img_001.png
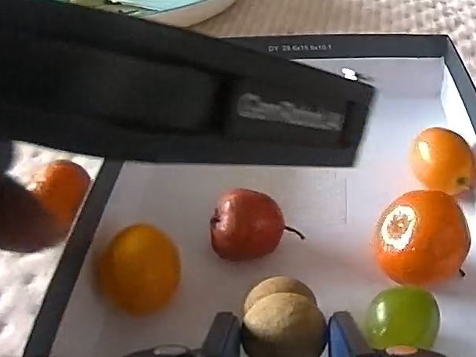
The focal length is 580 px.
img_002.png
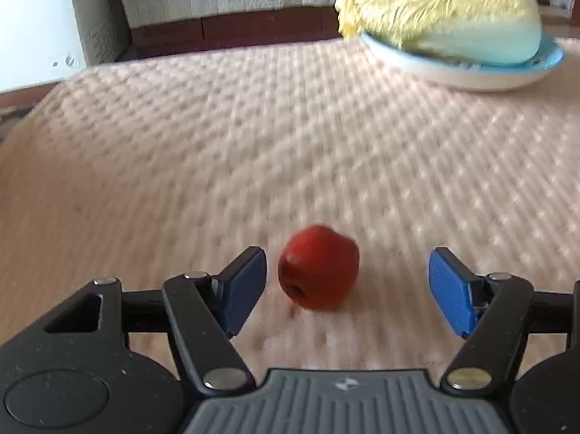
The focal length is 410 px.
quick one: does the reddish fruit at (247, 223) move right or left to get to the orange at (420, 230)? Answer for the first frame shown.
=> right
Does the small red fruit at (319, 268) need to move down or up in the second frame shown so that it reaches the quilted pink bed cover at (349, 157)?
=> up
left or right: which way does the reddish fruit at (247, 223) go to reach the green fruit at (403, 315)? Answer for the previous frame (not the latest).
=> right
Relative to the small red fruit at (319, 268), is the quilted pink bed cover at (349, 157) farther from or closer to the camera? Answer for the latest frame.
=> farther
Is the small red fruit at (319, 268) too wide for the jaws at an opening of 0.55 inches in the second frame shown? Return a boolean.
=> true
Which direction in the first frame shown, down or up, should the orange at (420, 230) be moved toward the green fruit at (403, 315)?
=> down
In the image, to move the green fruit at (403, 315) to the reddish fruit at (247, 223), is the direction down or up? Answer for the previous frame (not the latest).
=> up
